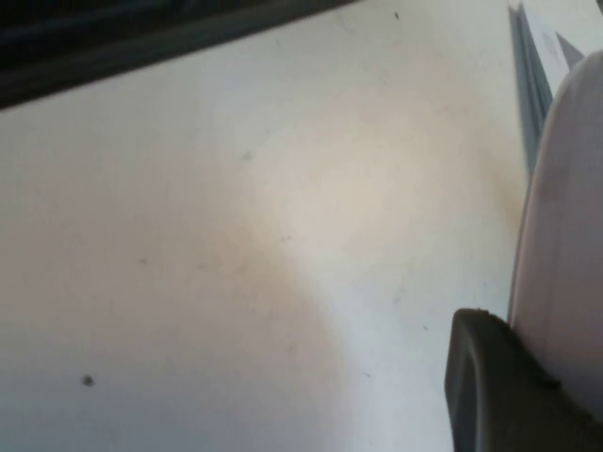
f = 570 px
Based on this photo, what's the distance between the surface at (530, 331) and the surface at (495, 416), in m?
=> approx. 0.032 meters
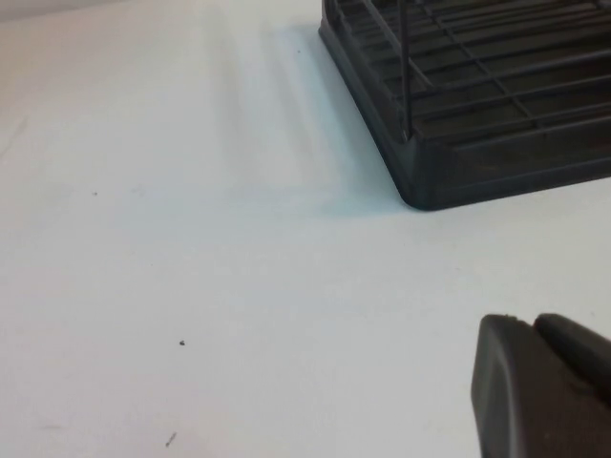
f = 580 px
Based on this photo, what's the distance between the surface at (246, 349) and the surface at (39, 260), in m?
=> approx. 0.170 meters
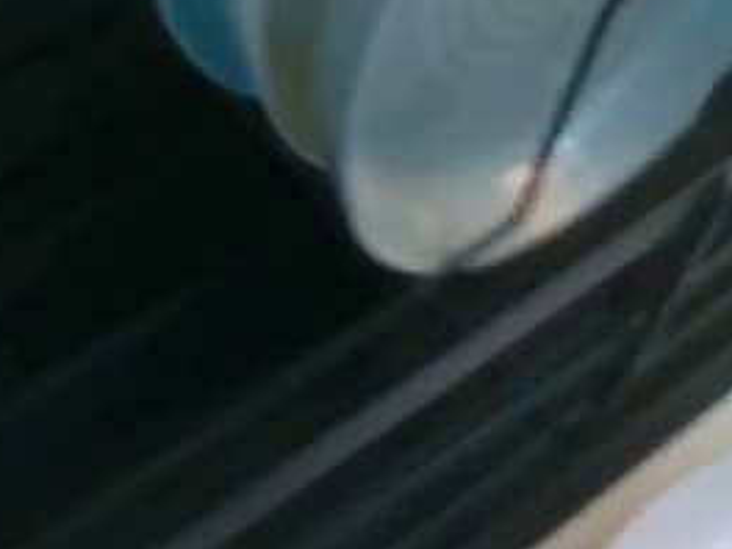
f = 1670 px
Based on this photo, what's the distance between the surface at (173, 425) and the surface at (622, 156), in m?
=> approx. 0.122 meters
